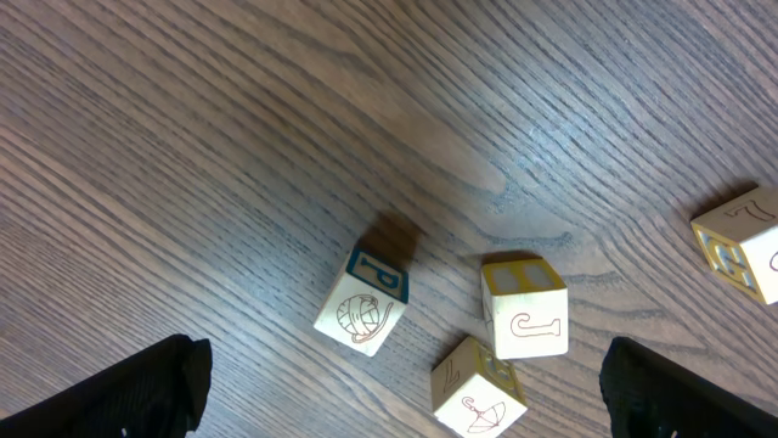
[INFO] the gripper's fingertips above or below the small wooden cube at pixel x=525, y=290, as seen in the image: below
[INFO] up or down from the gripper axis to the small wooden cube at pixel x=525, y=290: down
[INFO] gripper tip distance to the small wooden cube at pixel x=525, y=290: 3.3 inches
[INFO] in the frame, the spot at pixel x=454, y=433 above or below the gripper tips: below
